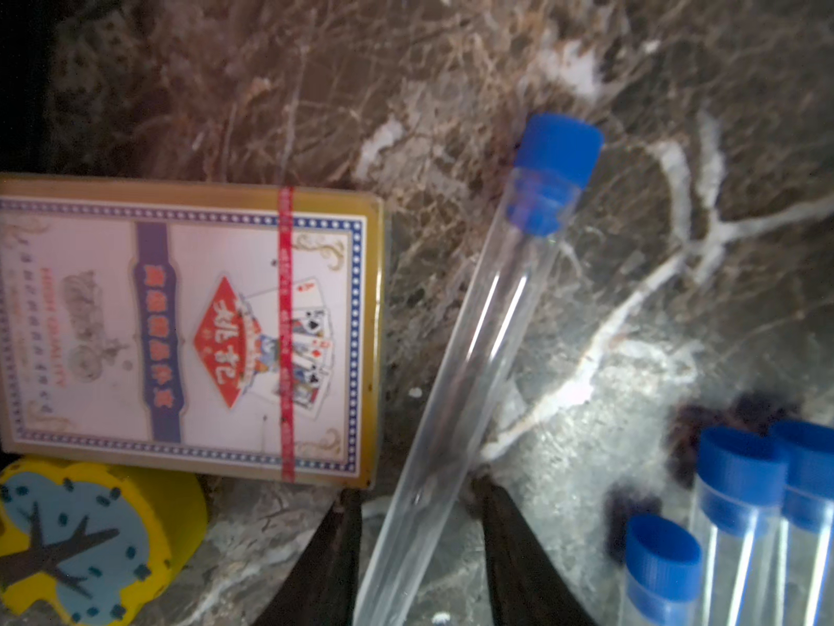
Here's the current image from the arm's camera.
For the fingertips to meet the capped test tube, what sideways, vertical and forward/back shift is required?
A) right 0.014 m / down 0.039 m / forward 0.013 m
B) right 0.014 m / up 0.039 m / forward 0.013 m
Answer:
B) right 0.014 m / up 0.039 m / forward 0.013 m
